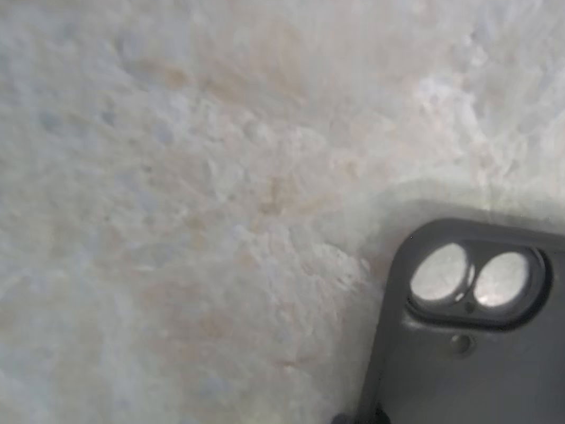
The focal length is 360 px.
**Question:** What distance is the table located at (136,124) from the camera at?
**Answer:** 7.9 centimeters, roughly.

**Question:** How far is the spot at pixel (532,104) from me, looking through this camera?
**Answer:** Close to 7.2 centimeters.

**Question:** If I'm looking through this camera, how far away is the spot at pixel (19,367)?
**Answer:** Around 9.1 centimeters.

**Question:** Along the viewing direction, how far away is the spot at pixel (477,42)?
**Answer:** I'd say 7.1 centimeters.

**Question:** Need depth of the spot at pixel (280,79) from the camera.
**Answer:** I'd say 7.5 centimeters.

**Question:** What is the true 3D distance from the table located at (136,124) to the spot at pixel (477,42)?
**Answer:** Around 7.2 centimeters.

